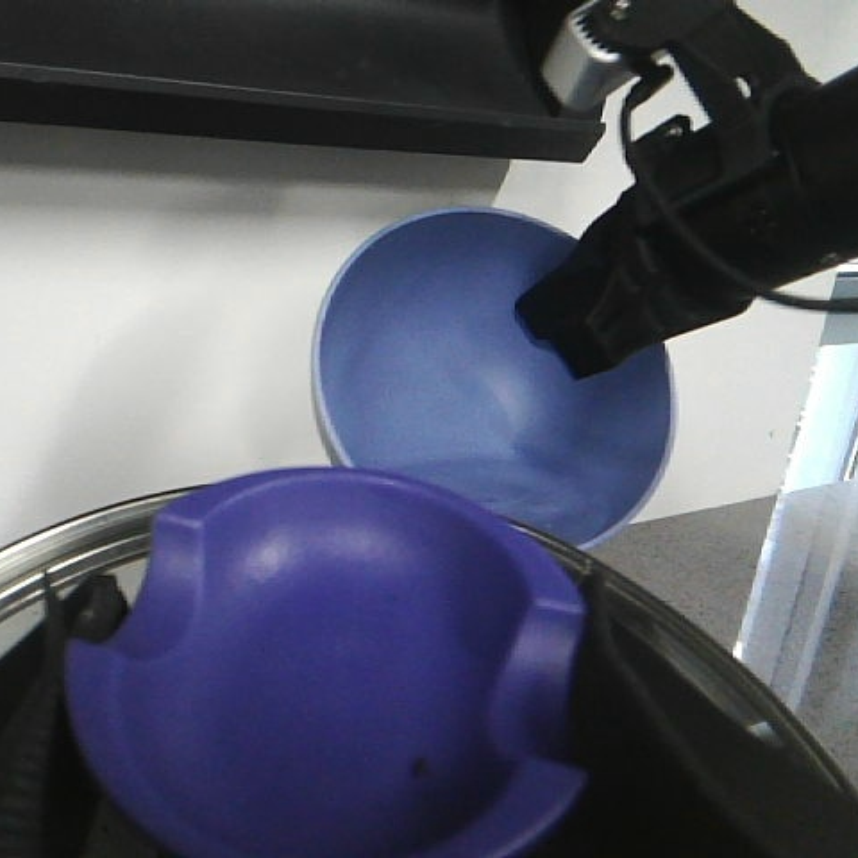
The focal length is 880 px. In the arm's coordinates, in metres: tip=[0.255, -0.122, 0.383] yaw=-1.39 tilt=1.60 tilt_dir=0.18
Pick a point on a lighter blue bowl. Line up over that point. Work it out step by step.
Lighter blue bowl: at (433, 388)
Where the gripper would land: (334, 643)
Offset right in the picture ≈ 0.048 m
Offset up in the picture ≈ 0.245 m
Picture right, in the arm's axes = (cos(yaw), sin(yaw)) = (cos(-1.39), sin(-1.39)) = (0.180, -0.984)
Picture up, in the arm's axes = (-sin(yaw), cos(yaw)) = (0.984, 0.180)
Move = offset right · picture right + offset up · picture up = 0.048 · (0.180, -0.984) + 0.245 · (0.984, 0.180) = (0.250, -0.003) m
Target = tip + move = (0.255, -0.122) + (0.250, -0.003) = (0.505, -0.125) m
Length of the move = √(0.250² + (-0.003)²) = 0.250 m
Lined up to begin with (within 0.02 m)? 0.250 ≥ 0.02, so no
